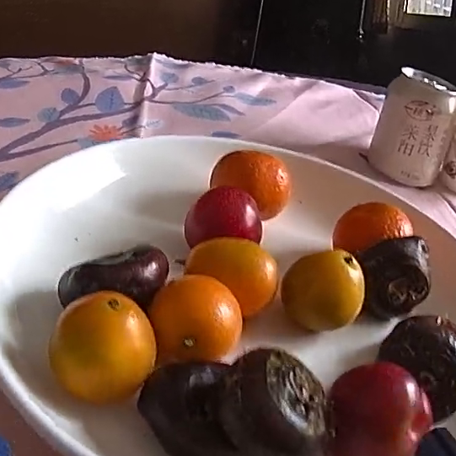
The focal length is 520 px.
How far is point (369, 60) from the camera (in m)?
1.086
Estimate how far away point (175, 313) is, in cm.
18.6
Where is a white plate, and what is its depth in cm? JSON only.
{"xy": [107, 197], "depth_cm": 27.7}
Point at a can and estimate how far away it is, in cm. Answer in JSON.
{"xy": [421, 103], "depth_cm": 36.5}
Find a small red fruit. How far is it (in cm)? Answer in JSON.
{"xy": [378, 407], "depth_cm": 16.1}
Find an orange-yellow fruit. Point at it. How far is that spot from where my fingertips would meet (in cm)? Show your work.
Where the fingertips would meet: at (210, 429), depth: about 13.1 cm
Orange-yellow fruit: at (102, 346), depth: about 16.3 cm
Ahead = object depth - fingertip depth = 16.3 - 13.1 = 3.2 cm
Right of the fingertips: about -3.5 cm
Down from the fingertips: about -1.8 cm
Total distance = sqrt(ahead^2 + right^2 + down^2) = sqrt(3.2^2 + (-3.5)^2 + (-1.8)^2) = 5.1 cm
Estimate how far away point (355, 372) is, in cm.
17.1
